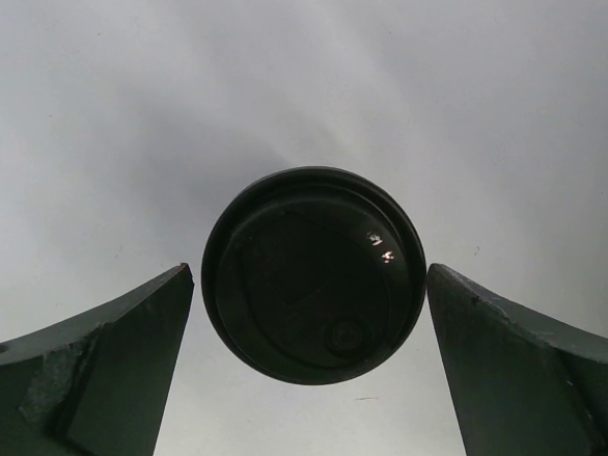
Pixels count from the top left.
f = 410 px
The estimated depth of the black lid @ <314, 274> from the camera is 0.14 meters.
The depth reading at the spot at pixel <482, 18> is 0.21 meters.
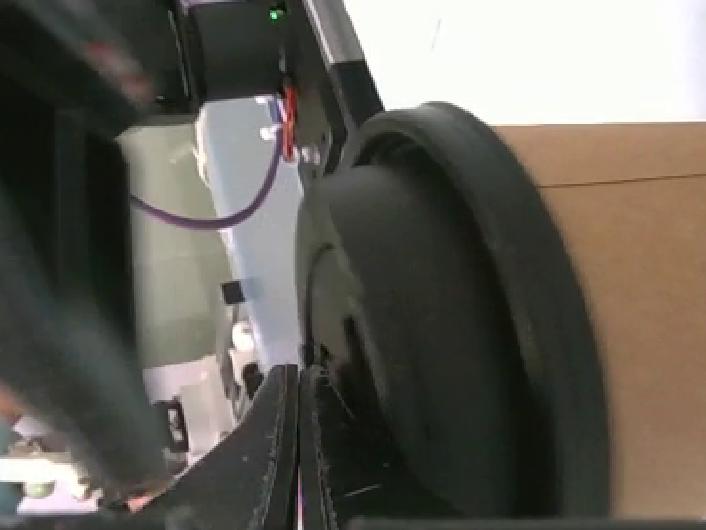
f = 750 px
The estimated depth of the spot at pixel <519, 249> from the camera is 0.10 meters.
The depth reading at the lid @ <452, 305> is 0.10 meters.
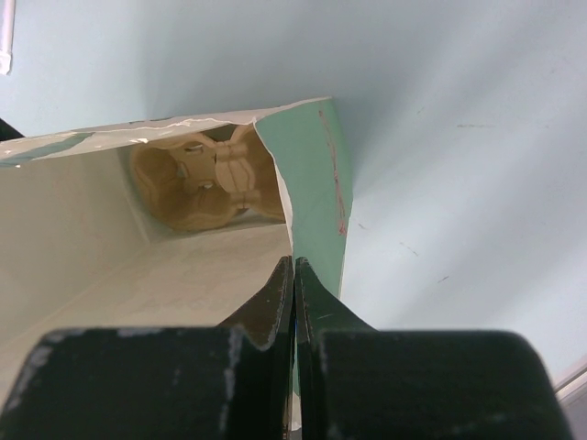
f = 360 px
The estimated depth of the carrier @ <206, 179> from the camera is 0.37 meters.
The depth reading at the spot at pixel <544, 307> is 0.37 meters.
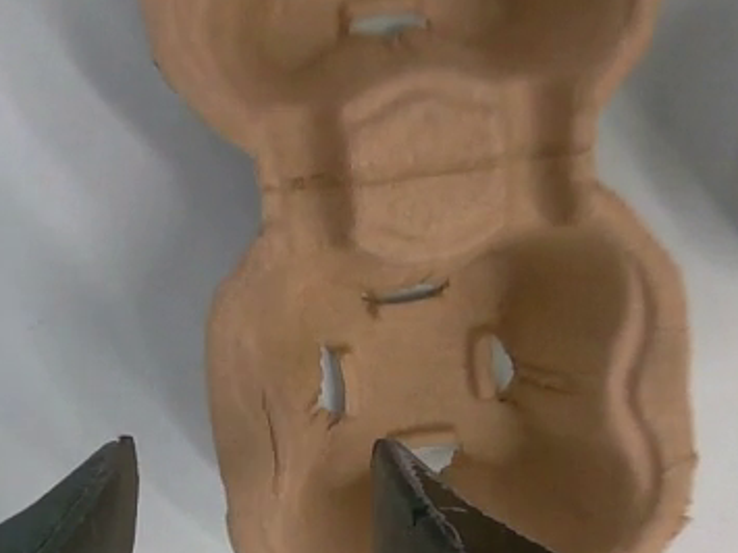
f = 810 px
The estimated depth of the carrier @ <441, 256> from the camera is 0.17 meters.
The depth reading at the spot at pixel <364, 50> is 0.19 meters.
